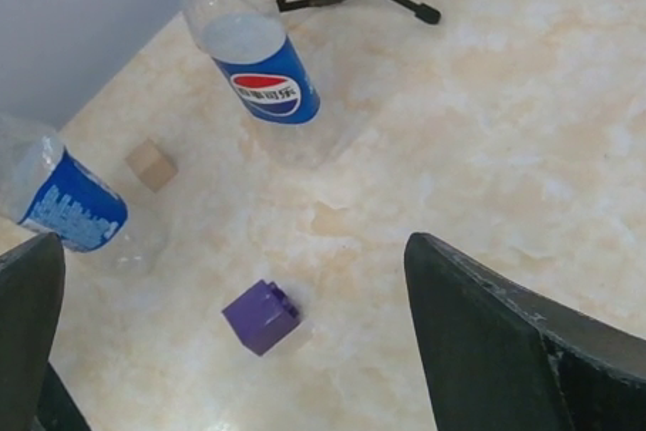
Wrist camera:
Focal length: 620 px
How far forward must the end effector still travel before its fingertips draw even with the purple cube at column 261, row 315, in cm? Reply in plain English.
The along-axis distance from the fingertips to the purple cube at column 261, row 315 works out to 11.6 cm.
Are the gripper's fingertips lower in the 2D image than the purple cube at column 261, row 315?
No.
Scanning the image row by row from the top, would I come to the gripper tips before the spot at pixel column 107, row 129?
No.
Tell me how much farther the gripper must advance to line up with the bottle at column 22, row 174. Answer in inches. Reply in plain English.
Only counting the approach direction, the bottle at column 22, row 174 is forward of the fingertip plane by 7.1 in.
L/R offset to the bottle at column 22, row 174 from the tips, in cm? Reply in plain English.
Centering the tool tip on the bottle at column 22, row 174 calls for a sideways translation of 14.9 cm left.
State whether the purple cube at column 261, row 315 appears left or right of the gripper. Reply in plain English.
From the hand's current position, the purple cube at column 261, row 315 is to the right.
